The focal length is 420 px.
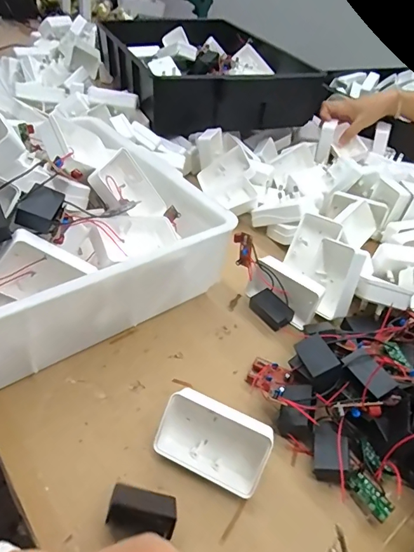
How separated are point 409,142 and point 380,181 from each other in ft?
1.056

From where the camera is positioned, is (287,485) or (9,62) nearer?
(287,485)

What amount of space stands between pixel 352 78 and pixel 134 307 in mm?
987

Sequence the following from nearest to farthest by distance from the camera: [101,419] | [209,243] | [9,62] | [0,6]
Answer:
[101,419]
[209,243]
[9,62]
[0,6]

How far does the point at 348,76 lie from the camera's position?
1.124m

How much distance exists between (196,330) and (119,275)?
13.1 cm

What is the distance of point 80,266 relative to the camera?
1.321 feet

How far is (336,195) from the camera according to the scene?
69.2 cm

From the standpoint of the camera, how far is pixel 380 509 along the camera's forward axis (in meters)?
0.336

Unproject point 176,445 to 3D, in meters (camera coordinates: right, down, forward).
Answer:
(-0.026, 0.145, 0.362)

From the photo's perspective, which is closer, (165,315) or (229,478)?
(229,478)

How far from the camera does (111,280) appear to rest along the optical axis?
38.7cm

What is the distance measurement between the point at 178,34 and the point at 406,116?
562 millimetres

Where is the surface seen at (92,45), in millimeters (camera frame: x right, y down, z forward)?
(-323, -651, 1193)

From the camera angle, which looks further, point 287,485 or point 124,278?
point 124,278

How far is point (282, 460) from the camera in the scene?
0.376 metres

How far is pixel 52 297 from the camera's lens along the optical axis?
350mm

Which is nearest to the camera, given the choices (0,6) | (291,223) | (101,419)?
(101,419)

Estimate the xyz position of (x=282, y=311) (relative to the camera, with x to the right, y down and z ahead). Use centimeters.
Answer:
(9.0, 4.3, 50.4)

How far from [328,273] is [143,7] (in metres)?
1.843

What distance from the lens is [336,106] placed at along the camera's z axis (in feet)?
2.801

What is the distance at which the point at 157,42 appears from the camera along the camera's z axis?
1.032 meters

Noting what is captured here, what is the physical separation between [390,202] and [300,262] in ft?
0.667
